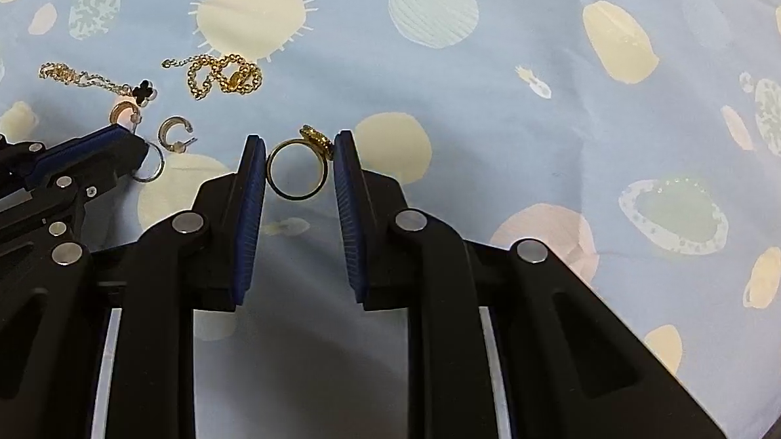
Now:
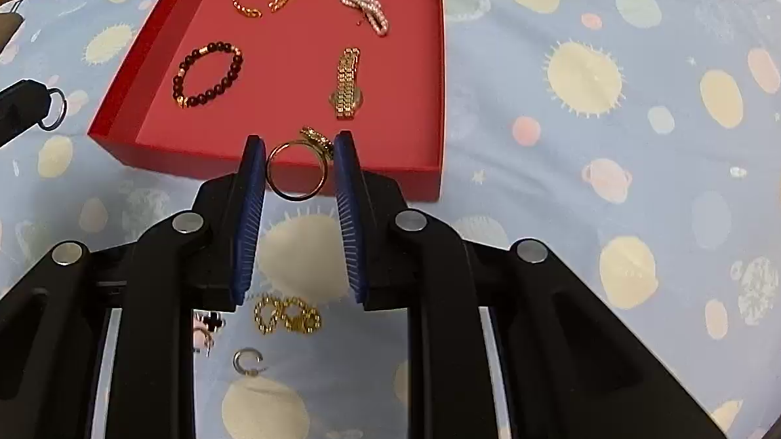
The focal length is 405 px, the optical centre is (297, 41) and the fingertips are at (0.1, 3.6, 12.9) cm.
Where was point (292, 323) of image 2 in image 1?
[229, 83]
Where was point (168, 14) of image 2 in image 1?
out of view
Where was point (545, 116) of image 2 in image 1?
out of view
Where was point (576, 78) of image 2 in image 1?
out of view
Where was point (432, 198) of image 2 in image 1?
out of view
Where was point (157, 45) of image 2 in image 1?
out of view
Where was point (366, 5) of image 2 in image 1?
out of view
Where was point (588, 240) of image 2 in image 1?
out of view
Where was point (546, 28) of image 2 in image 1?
out of view
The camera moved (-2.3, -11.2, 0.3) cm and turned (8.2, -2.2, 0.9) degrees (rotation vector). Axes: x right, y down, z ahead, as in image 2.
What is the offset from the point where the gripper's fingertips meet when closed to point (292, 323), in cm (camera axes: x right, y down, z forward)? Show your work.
Match in image 1: (229, 83)
Lens distortion: too large to triangulate
Depth by eye ≈ 18.9 cm
Right of the camera ≈ -0.3 cm
Down from the camera ≈ 16.1 cm
From the fingertips = (right, down, depth) - fingertips = (-0.3, 16.1, 18.9) - (0.1, 3.6, 12.9) = (-0.4, 12.5, 6.0) cm
Would the fingertips close on that exact spot? no
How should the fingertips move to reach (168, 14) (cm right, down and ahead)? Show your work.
Match in image 1: out of view, so can't triangulate
Depth by eye ≈ 36.1 cm
Right of the camera ≈ -12.0 cm
Down from the camera ≈ -2.5 cm
From the fingertips = (right, down, depth) - fingertips = (-12.0, -2.5, 36.1) - (0.1, 3.6, 12.9) = (-12.1, -6.1, 23.2) cm
Would the fingertips close on that exact spot? no
